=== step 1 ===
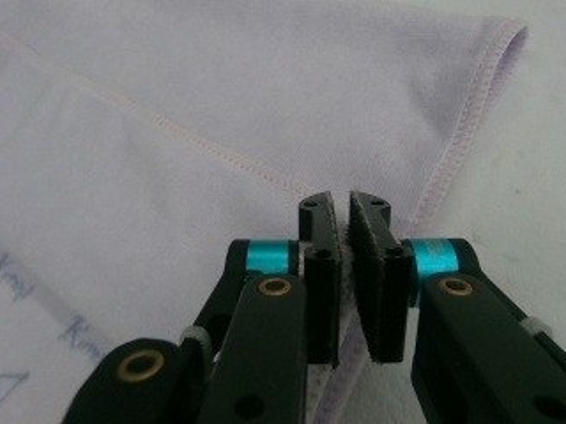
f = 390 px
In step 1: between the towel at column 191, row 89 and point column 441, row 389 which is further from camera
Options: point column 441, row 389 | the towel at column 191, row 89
the towel at column 191, row 89

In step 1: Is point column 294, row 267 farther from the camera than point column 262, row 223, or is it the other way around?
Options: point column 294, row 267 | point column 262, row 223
point column 262, row 223

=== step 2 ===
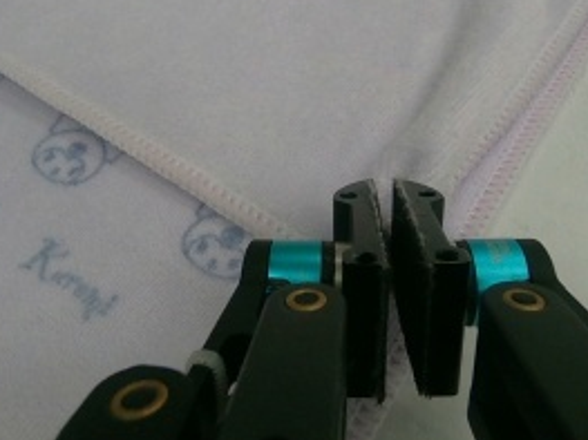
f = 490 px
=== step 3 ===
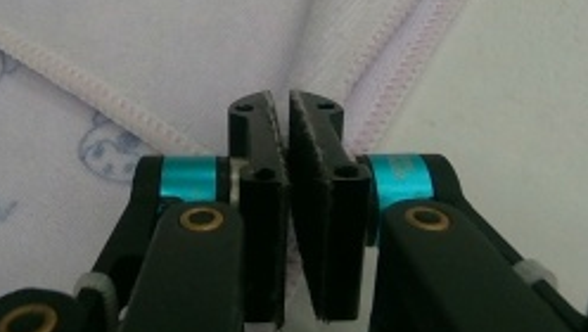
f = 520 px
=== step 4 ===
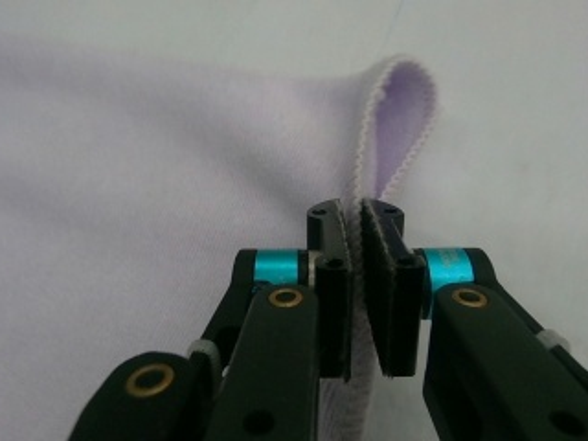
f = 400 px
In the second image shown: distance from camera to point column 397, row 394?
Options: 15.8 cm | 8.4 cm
8.4 cm

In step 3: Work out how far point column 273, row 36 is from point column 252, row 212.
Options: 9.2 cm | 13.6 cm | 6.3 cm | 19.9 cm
6.3 cm

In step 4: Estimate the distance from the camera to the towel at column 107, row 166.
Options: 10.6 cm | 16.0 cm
16.0 cm

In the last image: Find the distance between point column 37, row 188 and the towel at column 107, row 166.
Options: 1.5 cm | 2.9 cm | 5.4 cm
2.9 cm

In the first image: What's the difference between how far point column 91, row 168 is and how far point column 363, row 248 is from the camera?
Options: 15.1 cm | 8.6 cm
8.6 cm

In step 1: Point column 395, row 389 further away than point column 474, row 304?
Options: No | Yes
Yes

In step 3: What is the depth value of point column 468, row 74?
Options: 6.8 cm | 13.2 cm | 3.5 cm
13.2 cm

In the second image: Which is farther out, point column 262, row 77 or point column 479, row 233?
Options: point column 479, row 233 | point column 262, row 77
point column 262, row 77

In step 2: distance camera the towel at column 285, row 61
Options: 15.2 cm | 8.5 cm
15.2 cm

